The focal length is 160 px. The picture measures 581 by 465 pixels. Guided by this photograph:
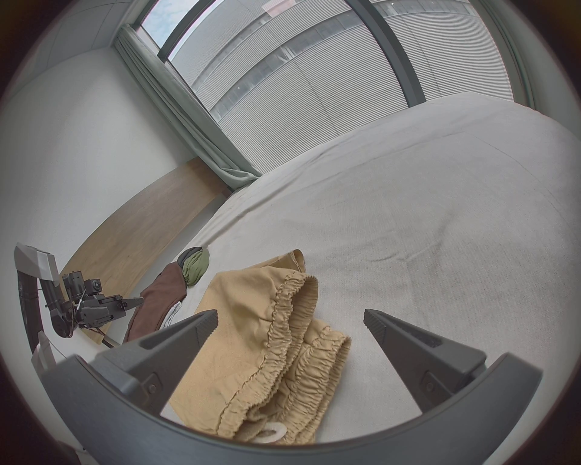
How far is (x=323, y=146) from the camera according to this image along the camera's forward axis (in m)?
0.821

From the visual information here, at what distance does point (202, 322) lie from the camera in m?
0.072

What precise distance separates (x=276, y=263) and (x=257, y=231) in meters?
0.199

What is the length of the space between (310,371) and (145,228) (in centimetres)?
111.9

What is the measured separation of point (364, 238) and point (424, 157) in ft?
0.775

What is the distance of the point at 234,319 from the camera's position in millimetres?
179

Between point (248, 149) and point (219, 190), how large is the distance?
0.430 metres

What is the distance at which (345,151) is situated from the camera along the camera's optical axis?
524 millimetres

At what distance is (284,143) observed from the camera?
1.055 metres

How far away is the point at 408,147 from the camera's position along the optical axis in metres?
0.299

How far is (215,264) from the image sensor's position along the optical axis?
16.73 inches

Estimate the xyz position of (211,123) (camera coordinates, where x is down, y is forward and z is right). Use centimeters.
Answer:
(-82.8, 96.1, -58.9)

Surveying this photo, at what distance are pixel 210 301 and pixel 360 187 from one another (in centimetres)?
35.0

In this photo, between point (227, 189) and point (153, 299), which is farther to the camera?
point (227, 189)

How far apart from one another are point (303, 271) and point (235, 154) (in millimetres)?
1214

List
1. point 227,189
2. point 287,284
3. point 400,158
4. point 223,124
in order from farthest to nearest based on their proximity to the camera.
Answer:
point 227,189 → point 223,124 → point 400,158 → point 287,284

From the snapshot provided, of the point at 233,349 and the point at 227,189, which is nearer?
the point at 233,349

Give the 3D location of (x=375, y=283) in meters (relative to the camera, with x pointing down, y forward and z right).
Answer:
(0.052, 0.144, 0.087)

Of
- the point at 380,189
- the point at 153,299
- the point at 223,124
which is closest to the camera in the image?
the point at 380,189

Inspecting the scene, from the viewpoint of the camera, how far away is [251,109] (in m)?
0.937

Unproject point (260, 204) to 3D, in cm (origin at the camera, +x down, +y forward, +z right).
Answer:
(-10.5, 57.6, -11.0)

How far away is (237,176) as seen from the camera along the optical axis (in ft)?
3.914

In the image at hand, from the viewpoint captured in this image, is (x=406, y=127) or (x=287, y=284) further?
(x=406, y=127)
